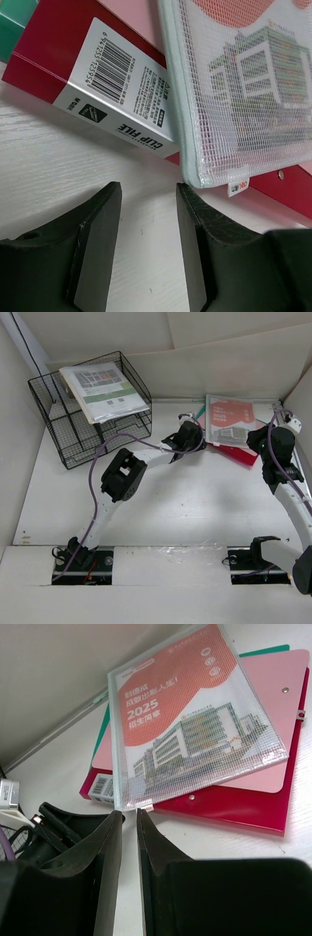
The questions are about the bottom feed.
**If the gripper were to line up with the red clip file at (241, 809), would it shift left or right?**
Right

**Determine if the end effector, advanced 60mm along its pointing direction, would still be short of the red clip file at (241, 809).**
Yes

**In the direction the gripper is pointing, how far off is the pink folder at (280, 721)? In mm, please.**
180mm

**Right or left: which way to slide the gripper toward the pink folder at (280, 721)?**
Right

